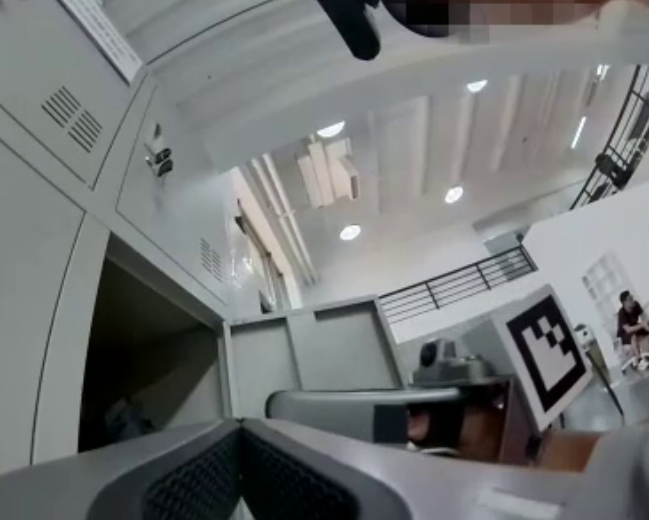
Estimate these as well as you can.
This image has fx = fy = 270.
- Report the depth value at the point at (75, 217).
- 0.15 meters
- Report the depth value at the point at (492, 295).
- 5.79 meters
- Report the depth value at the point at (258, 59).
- 1.38 meters
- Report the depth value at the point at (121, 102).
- 0.28 meters
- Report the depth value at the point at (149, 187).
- 0.29 meters
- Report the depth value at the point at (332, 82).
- 1.47 meters
